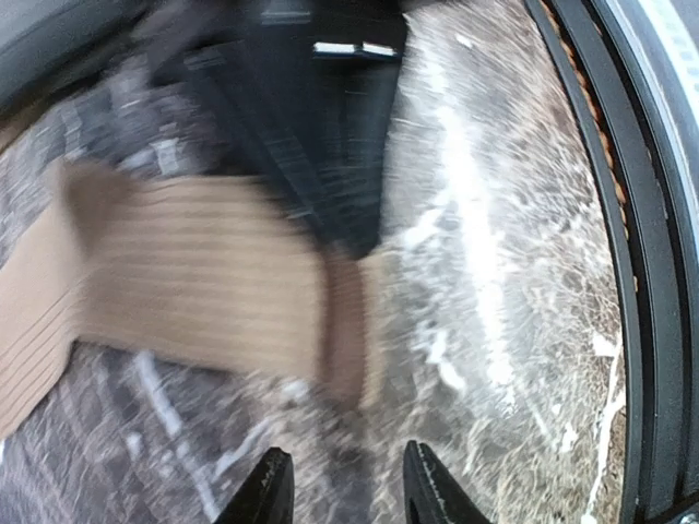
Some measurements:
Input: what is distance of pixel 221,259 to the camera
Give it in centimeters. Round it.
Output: around 14 centimeters
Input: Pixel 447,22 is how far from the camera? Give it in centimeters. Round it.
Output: around 14 centimeters
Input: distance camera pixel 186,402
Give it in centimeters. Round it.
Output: around 14 centimeters
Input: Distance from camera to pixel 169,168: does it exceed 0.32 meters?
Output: no
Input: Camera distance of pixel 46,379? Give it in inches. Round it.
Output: around 6 inches
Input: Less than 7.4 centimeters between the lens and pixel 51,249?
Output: no
